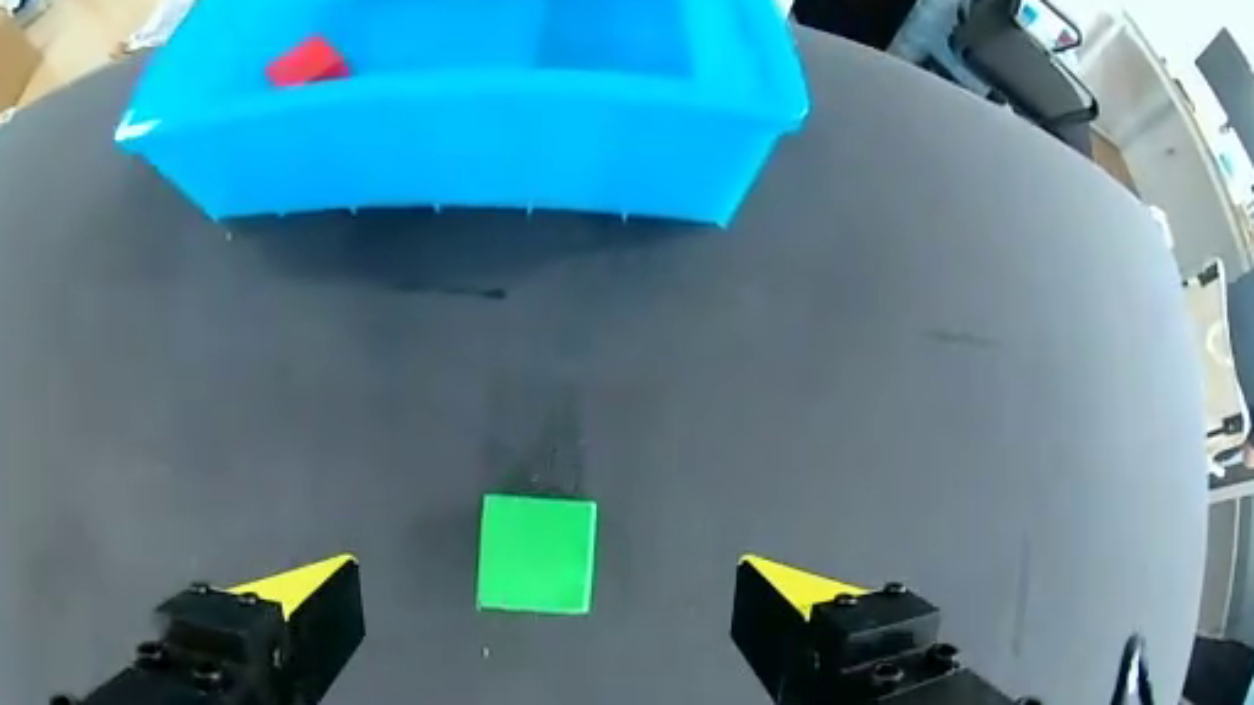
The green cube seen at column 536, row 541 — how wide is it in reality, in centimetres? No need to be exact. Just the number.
3
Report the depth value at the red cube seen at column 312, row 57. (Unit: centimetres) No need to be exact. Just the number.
16
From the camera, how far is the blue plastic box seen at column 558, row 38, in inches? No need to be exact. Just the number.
8
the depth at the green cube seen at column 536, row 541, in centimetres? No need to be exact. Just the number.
13
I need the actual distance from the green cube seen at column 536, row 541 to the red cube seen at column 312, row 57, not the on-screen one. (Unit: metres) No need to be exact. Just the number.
0.20
